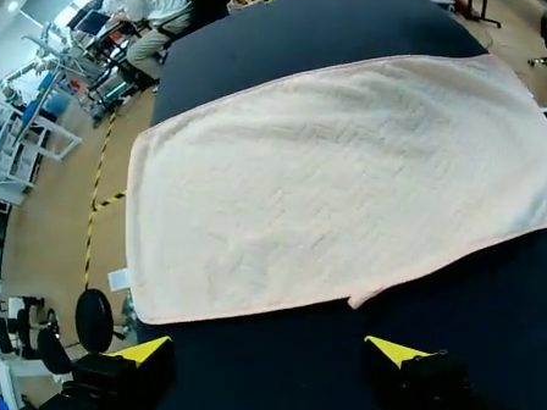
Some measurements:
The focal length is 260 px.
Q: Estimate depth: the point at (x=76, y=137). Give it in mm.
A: roughly 2088 millimeters
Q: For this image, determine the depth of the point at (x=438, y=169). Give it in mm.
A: roughly 261 millimeters
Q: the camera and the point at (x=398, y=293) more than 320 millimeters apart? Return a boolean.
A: false
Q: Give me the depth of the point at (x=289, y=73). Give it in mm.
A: roughly 389 millimeters
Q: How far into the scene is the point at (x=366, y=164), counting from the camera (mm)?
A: roughly 292 millimeters
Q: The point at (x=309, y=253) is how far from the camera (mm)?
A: roughly 276 millimeters
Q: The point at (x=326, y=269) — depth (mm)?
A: roughly 264 millimeters
